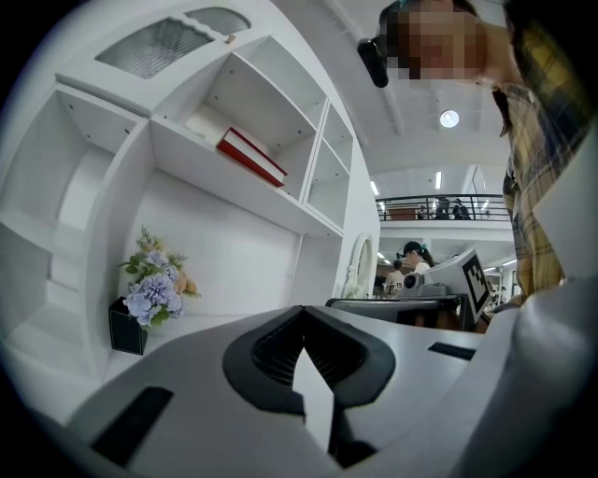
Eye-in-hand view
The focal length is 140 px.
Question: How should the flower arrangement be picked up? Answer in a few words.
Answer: Grip its base, not the petals.

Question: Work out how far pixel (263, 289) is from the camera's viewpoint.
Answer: 23.4 inches

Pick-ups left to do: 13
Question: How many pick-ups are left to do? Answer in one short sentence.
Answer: There are 13 pick-ups left to do.

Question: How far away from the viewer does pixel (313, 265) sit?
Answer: 26.8 inches

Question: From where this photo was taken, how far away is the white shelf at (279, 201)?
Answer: 15.3 inches

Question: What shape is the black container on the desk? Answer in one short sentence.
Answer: It is boxy, with flat sides and straight edges.

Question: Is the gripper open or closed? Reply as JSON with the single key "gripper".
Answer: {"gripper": "closed"}

